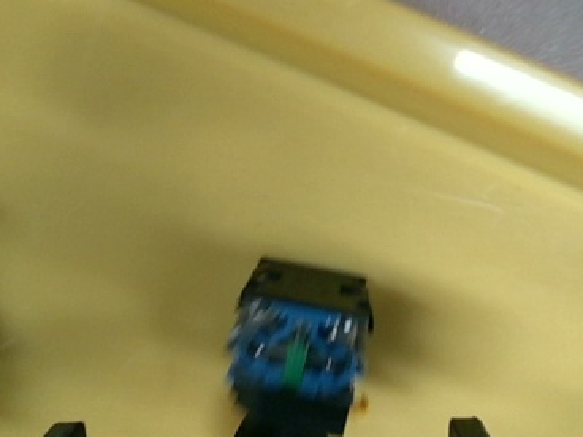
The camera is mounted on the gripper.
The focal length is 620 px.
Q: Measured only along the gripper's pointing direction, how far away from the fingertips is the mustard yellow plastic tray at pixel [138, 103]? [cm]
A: 1.9
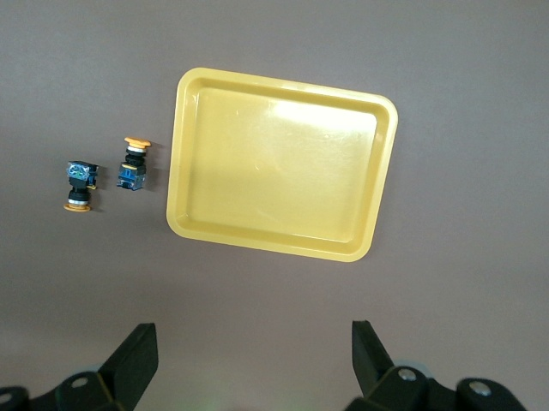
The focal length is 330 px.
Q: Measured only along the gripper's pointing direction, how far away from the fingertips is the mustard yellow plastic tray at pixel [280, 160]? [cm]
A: 38.4
